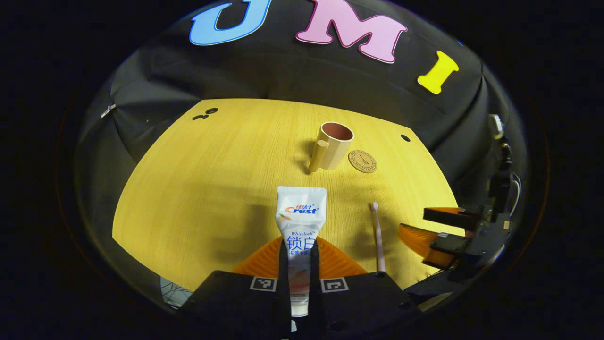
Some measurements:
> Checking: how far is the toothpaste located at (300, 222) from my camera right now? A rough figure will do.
13 centimeters
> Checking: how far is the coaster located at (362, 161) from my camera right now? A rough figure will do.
40 centimeters
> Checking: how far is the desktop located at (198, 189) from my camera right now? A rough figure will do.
27 centimeters
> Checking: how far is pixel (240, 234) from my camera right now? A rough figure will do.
23 centimeters
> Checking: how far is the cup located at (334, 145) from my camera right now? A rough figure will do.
29 centimeters
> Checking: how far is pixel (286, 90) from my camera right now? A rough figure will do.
50 centimeters
